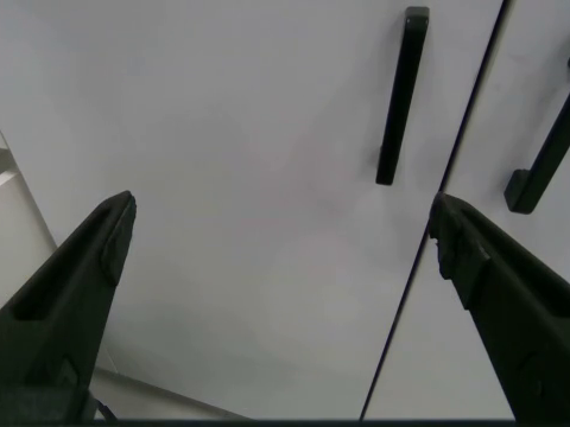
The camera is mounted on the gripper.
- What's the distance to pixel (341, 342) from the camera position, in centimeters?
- ~42.5cm
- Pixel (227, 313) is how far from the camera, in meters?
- ~0.449m
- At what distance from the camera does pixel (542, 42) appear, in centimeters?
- ~21.1cm
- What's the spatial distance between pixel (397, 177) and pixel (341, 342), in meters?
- ~0.220m
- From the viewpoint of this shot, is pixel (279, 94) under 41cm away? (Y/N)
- Y
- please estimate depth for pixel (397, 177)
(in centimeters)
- ~28.0cm
